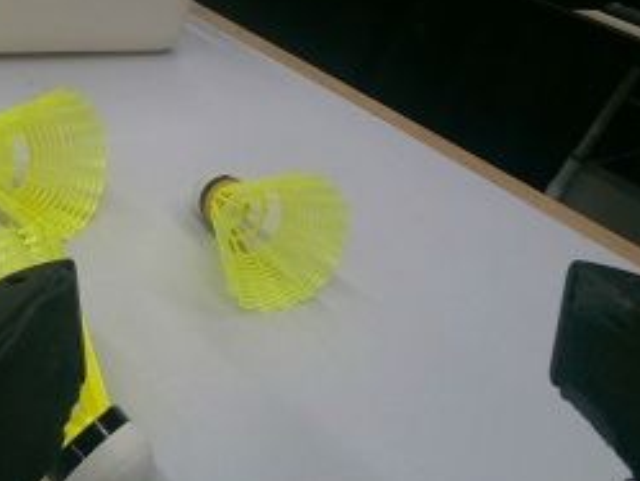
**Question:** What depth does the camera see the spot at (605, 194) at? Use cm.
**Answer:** 163

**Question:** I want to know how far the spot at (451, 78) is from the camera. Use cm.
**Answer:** 170

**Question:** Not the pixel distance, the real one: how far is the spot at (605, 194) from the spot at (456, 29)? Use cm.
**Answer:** 62

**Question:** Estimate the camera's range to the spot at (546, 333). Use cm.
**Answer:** 31

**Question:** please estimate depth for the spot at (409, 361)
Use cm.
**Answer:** 25

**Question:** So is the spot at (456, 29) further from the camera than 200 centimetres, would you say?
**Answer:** No

